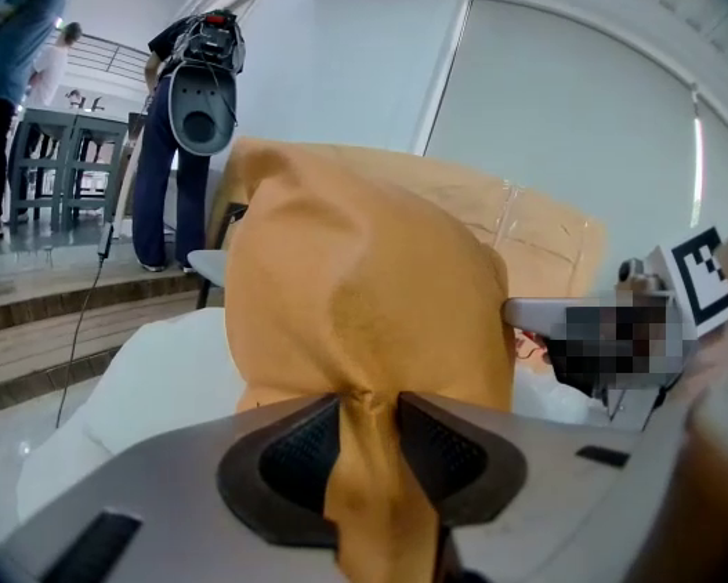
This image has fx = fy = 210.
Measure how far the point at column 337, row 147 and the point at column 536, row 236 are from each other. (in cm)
91.9
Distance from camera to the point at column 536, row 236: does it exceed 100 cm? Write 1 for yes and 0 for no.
0
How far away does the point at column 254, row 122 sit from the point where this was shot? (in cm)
107.0
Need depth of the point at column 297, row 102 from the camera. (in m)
0.937
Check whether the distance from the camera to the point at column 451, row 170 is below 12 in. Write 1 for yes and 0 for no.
0
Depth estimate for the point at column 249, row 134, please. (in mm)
1093
